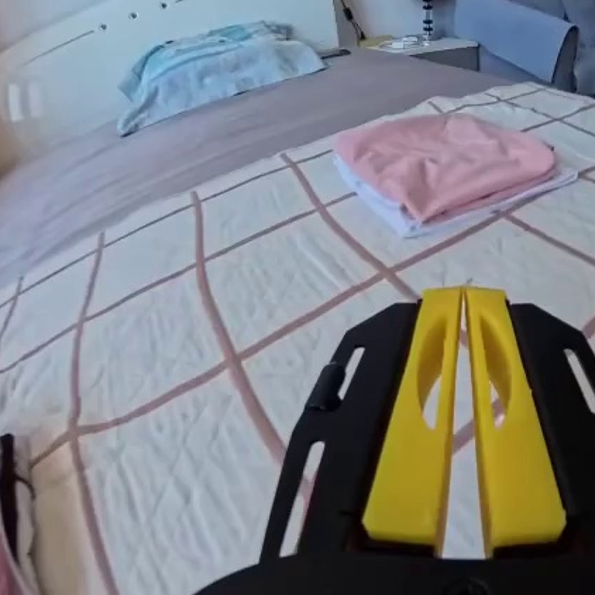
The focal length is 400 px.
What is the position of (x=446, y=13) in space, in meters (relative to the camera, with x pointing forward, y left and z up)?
(2.183, -0.849, 1.970)

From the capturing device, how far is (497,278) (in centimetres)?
43.6

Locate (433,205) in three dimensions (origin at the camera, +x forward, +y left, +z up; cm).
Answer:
(52.2, -18.4, 13.1)

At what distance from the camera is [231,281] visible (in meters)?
0.583

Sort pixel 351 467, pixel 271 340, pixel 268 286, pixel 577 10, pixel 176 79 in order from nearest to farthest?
pixel 351 467, pixel 271 340, pixel 268 286, pixel 176 79, pixel 577 10

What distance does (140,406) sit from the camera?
0.454m

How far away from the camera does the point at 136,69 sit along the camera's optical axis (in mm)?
1887

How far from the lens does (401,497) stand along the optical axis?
0.066 meters

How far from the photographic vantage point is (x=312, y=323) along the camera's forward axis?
1.553ft

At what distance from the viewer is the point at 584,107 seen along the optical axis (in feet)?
2.680

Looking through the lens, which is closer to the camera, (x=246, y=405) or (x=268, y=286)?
(x=246, y=405)

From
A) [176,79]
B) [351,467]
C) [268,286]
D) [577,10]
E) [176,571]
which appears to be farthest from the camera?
[577,10]

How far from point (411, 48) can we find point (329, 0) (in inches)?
23.06

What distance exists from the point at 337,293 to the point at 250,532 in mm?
291

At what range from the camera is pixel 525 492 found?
5.8 cm

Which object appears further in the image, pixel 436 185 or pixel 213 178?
pixel 213 178

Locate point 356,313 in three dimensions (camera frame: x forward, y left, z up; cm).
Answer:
(46.3, -6.7, -1.9)

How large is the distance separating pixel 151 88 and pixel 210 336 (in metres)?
1.585

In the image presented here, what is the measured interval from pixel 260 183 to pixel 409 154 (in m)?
0.326

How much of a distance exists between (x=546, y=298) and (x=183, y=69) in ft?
5.946

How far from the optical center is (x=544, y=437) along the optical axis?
0.216 ft

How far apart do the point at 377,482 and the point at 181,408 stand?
0.403 metres

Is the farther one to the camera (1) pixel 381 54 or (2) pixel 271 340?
(1) pixel 381 54
